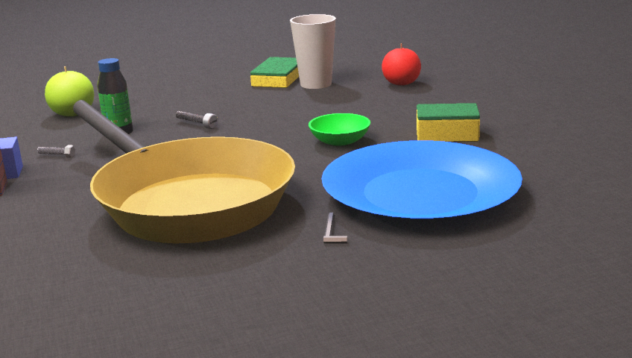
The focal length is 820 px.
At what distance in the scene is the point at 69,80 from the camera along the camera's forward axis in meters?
1.30

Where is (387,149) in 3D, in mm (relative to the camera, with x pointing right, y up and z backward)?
(94, 39, -1078)

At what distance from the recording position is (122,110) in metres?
1.23

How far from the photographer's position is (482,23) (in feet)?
5.95

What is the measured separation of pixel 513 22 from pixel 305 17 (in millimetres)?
593

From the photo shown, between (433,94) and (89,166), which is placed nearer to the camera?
(89,166)

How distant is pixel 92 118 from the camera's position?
1123 mm

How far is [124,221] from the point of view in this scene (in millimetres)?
900

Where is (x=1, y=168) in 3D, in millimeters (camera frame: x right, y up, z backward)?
(-406, 13, -1058)

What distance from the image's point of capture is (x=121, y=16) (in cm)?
208.5

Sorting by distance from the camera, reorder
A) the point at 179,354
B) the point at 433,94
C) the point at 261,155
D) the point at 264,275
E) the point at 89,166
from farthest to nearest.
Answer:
the point at 433,94, the point at 89,166, the point at 261,155, the point at 264,275, the point at 179,354

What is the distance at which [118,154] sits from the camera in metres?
1.17

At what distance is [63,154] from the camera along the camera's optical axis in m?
1.16

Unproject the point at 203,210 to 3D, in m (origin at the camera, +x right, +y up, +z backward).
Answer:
(-0.133, -0.037, -0.967)

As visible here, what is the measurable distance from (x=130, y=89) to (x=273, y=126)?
0.35m

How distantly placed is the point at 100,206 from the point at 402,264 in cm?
39.2

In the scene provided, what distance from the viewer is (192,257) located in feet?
2.85

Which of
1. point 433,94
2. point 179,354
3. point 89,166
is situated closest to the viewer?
point 179,354

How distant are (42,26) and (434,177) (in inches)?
52.69

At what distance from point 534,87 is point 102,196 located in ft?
2.48

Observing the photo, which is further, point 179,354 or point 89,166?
point 89,166

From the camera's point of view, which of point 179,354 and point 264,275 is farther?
point 264,275

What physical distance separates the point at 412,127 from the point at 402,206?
0.28 metres
